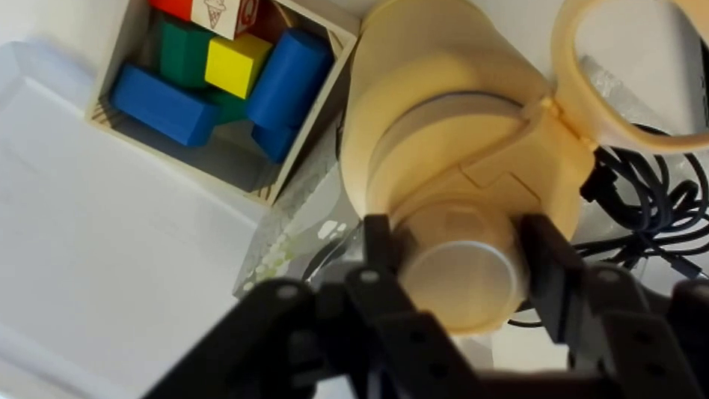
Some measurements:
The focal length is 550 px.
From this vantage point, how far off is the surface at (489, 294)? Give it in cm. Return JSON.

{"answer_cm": 16.2}

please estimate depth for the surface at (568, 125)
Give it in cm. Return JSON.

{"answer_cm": 17.1}

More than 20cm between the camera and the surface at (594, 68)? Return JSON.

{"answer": true}

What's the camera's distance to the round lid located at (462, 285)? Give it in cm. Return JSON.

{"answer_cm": 16.2}

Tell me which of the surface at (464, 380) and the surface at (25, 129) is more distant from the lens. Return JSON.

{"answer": "surface at (25, 129)"}

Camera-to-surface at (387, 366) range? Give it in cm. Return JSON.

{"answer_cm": 9.3}

